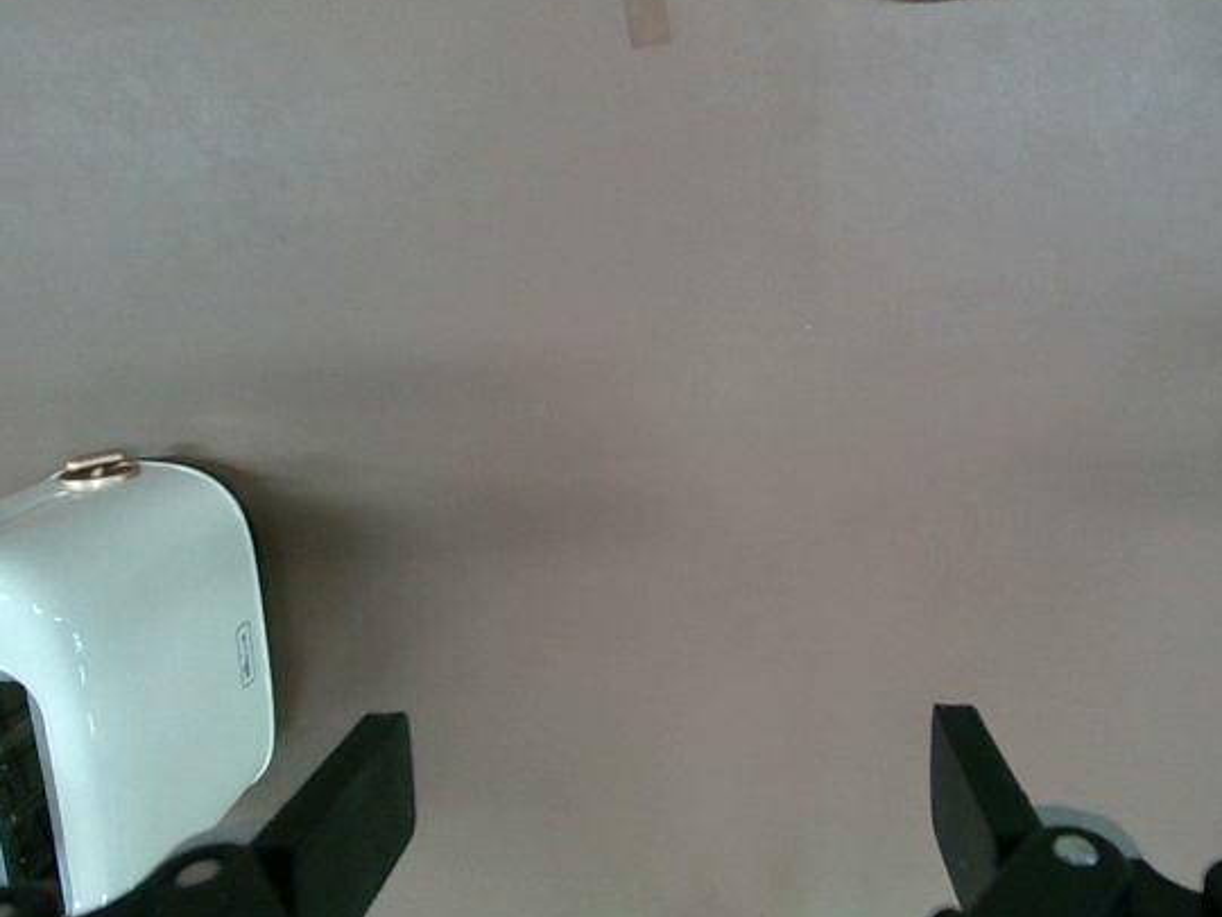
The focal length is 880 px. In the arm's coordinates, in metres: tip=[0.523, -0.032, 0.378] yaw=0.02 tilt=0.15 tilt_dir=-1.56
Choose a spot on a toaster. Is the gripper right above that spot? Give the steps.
Toaster: pixel (139, 721)
Spot straight below the gripper: (714, 349)
Offset right in the picture ≈ -0.294 m
Offset up in the picture ≈ -0.161 m
Picture right, in the arm's axes = (cos(yaw), sin(yaw)) = (cos(0.02), sin(0.02)) = (1.000, 0.020)
Picture up, in the arm's axes = (-sin(yaw), cos(yaw)) = (-0.020, 1.000)
Move = offset right × picture right + offset up × picture up = -0.294 × (1.000, 0.020) + (-0.161) × (-0.020, 1.000) = (-0.291, -0.167) m
Goal = tip + move = (0.523, -0.032) + (-0.291, -0.167) = (0.232, -0.199) m
Distance to move = √((-0.291)² + (-0.167)²) = 0.336 m
Lined up (within 0.02 m)? 0.336 ≥ 0.02, so no
